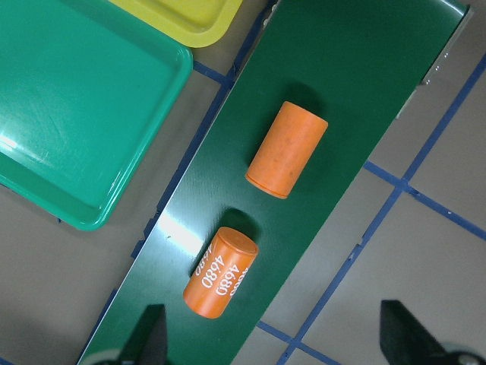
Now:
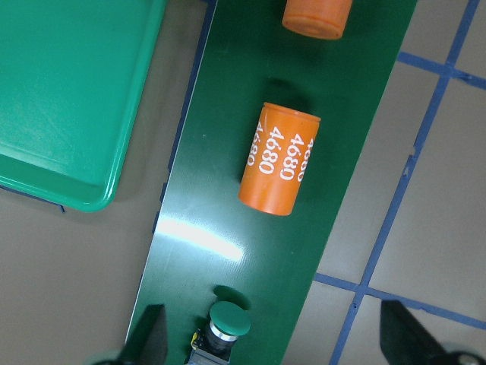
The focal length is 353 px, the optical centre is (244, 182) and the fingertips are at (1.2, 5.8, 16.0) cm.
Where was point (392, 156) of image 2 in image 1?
[343, 241]
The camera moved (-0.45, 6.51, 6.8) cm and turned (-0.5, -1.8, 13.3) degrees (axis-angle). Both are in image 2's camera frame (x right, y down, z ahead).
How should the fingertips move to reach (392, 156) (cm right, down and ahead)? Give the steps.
In image 1: (343, 241)
Lens distortion: small
Without the rotation = (343, 241) rotated by (0.5, 1.8, -13.3) degrees = (366, 213)
Parallax in y = 213 - 156 = 57 px
Pixels from centre = 213 - 182 = 31 px
Depth = (focal length * move down - pixels from centre * move ahead) / parallax = (353 * 6.51 - 31 * 6.8) / 57 = (2298.03 - 210.8) / 57 = 2087.23 / 57 = 36.6 cm
Right of the camera = (x - centre x) * depth / focal length = (392 - 244) * 36.6 / 353 = 15.3 cm
Down from the camera = (y - centre y) * depth / focal length = (156 - 182) * 36.6 / 353 = -2.7 cm
Offset = (right, down, depth) - fingertips = (15.3, -2.7, 36.6) - (1.2, 5.8, 16.0) = (14.1, -8.5, 20.6) cm
Between the fingers? no
